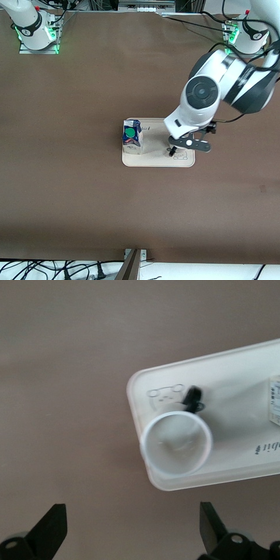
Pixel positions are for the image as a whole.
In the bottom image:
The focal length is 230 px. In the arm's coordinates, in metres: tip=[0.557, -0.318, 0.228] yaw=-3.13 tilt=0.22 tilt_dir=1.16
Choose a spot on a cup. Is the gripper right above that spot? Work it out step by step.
Cup: at (175, 442)
Spot straight below the gripper: (155, 420)
Gap right in the picture: about 0.037 m
Gap up in the picture: about -0.040 m
Picture right, in the arm's axes = (cos(yaw), sin(yaw)) = (cos(-3.13), sin(-3.13)) = (-1.000, -0.012)
Picture up, in the arm's axes = (-sin(yaw), cos(yaw)) = (0.012, -1.000)
Move = gap right * picture right + gap up * picture up = 0.037 * (-1.000, -0.012) + (-0.040) * (0.012, -1.000) = (-0.037, 0.040) m
Goal = tip + move = (0.557, -0.318) + (-0.037, 0.040) = (0.520, -0.278) m
Length of the move = sqrt((-0.037)^2 + 0.040^2) = 0.054 m
Lined up (within 0.02 m)? 0.054 >= 0.02, so no
